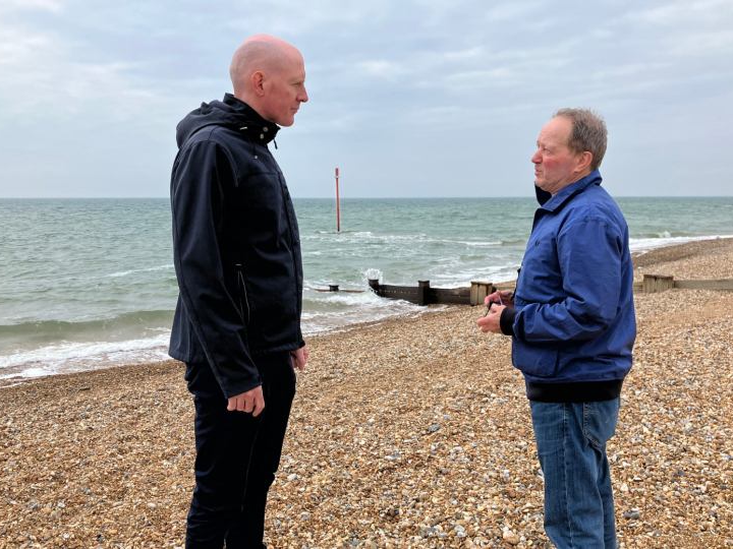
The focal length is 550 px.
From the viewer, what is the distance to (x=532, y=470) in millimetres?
3582

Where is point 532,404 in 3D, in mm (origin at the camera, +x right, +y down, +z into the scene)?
(637, 497, 2123)

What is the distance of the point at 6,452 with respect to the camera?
4966 mm

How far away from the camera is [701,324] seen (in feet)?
23.6

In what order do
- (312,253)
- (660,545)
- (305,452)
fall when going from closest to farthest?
(660,545) < (305,452) < (312,253)

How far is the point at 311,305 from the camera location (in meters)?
14.9

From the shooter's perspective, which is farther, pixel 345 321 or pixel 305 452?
pixel 345 321

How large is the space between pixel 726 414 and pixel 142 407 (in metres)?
5.80

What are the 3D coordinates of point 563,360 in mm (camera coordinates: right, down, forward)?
(708, 309, 1993)

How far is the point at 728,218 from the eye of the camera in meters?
55.6

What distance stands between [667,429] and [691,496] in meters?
0.89

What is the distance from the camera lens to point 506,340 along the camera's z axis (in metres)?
8.12

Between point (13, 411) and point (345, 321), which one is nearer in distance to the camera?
point (13, 411)

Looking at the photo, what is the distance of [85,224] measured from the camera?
178 ft

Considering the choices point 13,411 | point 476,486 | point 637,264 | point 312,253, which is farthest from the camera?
point 312,253

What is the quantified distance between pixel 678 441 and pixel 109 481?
410 cm

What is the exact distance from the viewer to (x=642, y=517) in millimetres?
3042

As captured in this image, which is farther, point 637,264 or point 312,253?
point 312,253

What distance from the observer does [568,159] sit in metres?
2.11

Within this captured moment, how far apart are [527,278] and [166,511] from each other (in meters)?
2.78

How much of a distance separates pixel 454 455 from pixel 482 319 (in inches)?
79.9

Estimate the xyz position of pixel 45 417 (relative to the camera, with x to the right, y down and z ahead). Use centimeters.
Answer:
(-367, 163, 627)

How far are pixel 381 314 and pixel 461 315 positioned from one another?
2.53 m
